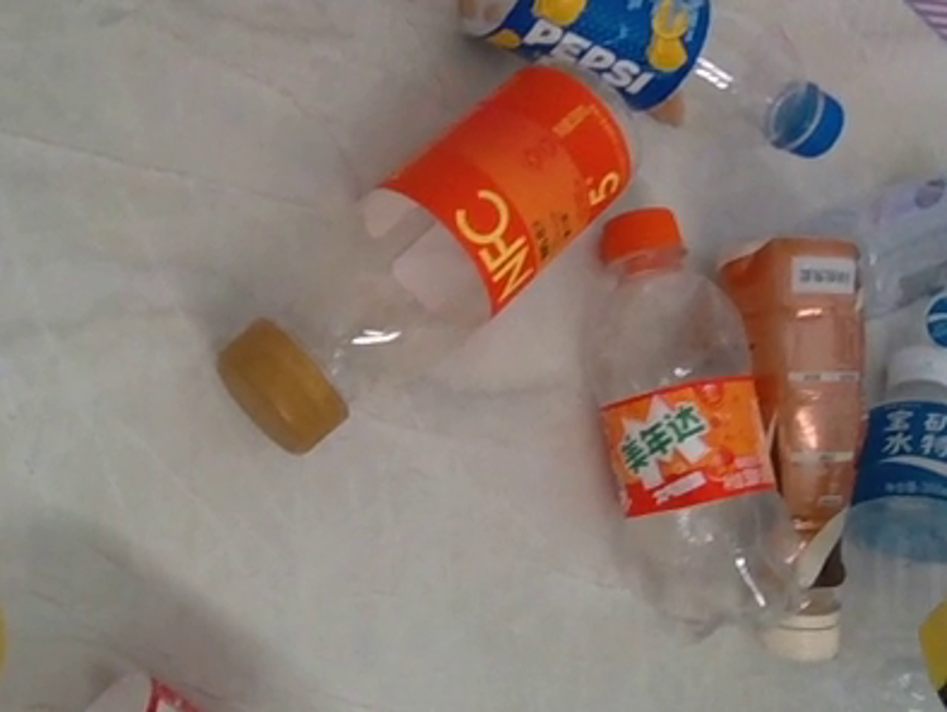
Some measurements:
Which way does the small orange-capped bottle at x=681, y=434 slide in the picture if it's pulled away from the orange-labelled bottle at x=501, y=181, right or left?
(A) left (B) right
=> (B) right
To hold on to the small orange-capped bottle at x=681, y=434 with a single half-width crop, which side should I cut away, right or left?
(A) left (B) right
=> (A) left
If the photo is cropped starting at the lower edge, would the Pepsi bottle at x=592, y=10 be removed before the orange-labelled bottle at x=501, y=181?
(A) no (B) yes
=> (A) no
